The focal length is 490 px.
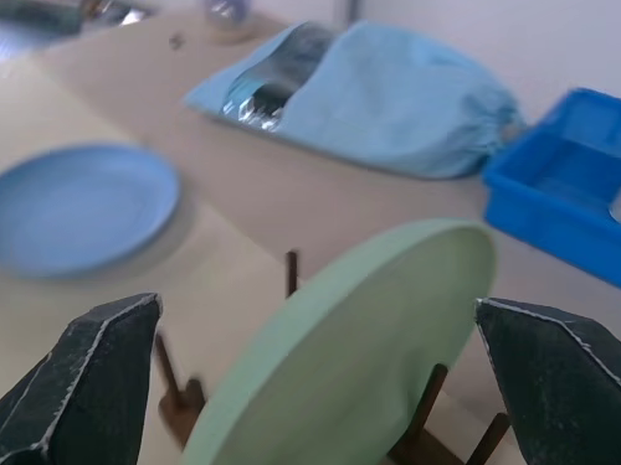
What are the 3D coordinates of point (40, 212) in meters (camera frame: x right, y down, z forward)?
(-0.256, -0.019, 0.450)

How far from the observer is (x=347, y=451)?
0.22 meters

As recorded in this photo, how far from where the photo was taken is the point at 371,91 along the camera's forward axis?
551 mm

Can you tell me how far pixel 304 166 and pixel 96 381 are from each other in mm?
472

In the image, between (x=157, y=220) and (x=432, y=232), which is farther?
(x=157, y=220)

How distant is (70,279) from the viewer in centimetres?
39.2

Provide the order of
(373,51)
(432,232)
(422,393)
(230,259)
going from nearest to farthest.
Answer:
(432,232) < (422,393) < (230,259) < (373,51)

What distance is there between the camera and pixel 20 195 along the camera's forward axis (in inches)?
18.18

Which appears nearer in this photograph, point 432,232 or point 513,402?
point 513,402

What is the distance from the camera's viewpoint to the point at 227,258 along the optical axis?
1.377 feet

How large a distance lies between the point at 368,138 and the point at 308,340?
16.16 inches

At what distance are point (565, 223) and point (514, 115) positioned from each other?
5.98 inches

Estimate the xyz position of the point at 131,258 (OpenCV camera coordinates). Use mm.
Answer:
(-155, 23, 414)

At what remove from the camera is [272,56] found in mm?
622

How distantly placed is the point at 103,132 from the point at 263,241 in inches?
10.80

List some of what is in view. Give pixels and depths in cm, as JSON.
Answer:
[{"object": "blue plate", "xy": [72, 207], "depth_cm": 45.8}]

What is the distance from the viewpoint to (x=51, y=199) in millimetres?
467

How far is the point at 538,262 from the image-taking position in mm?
430
